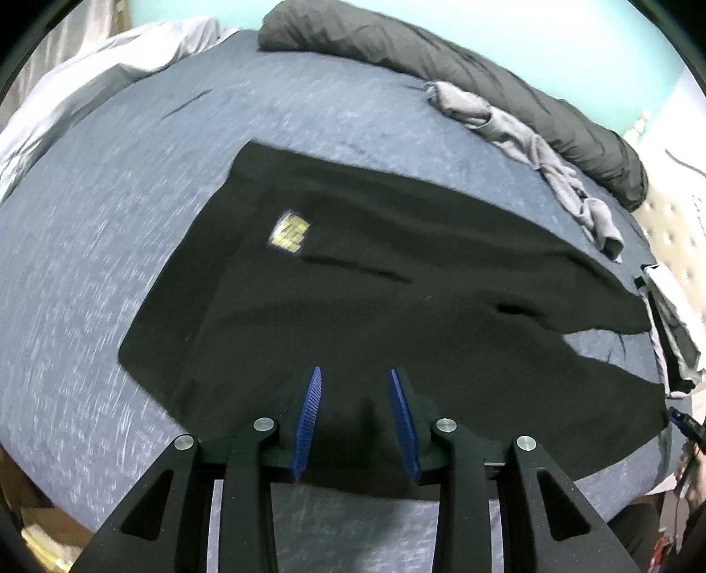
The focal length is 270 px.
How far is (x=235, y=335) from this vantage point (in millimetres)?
176

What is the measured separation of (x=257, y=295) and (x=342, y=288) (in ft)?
0.215

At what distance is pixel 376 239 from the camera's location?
0.805 feet

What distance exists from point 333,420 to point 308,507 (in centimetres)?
7.0

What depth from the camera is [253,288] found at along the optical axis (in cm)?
19.2

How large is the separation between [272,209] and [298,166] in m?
0.068

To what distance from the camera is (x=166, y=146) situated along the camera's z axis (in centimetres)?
27.1

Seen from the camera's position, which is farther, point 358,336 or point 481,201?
point 481,201

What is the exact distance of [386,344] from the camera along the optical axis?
200 millimetres

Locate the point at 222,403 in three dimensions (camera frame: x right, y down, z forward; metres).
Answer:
(-0.085, 0.066, 0.154)

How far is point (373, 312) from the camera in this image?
0.209 metres

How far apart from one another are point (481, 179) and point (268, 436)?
0.499m

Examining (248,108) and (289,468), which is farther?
(248,108)

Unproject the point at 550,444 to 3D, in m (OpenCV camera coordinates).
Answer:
(0.207, 0.150, 0.200)

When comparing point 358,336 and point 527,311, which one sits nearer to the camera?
point 358,336

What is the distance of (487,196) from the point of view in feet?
1.273

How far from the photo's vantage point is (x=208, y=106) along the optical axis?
35.0cm

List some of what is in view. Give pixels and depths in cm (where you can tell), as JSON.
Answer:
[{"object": "bed", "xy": [110, 229]}, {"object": "long dark-grey duvet roll", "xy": [463, 79], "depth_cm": 61.7}, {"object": "turquoise wall", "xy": [529, 39]}, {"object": "black trousers", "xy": [397, 300], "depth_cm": 21.8}]
